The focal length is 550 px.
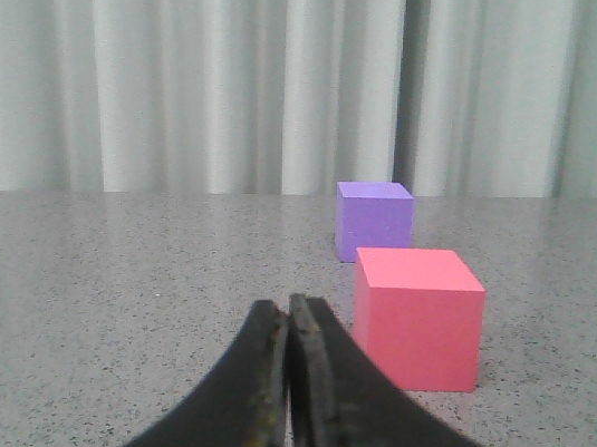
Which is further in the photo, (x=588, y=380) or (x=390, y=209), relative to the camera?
(x=390, y=209)

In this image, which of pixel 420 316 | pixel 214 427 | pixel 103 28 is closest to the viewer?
pixel 214 427

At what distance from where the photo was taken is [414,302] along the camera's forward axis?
0.285 metres

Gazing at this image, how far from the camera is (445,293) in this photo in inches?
11.15

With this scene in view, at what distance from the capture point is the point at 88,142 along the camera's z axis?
0.703 meters

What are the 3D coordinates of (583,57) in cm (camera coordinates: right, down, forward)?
(36.3, -21.3, 70.9)

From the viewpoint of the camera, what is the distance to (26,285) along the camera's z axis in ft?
1.368

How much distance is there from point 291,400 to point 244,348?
0.023m

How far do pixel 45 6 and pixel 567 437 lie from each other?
0.691 m

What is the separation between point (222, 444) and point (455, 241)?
508mm

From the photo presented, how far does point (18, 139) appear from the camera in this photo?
684mm

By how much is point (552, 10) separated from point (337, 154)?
31.0cm

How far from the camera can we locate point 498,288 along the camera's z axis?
1.434ft

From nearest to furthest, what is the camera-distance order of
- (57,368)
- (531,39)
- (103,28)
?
(57,368) < (103,28) < (531,39)

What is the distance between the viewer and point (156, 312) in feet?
1.247

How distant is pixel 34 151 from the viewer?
0.697 meters

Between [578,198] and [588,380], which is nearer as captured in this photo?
[588,380]

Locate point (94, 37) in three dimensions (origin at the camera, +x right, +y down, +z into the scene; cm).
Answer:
(-24.5, -22.3, 64.9)

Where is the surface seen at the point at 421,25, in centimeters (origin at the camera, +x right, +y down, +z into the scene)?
(15.3, -24.8, 68.4)

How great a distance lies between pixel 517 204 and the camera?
69.0 centimetres

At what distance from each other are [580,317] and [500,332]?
7.1cm

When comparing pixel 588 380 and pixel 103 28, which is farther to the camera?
pixel 103 28

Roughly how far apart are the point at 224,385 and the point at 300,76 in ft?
2.032
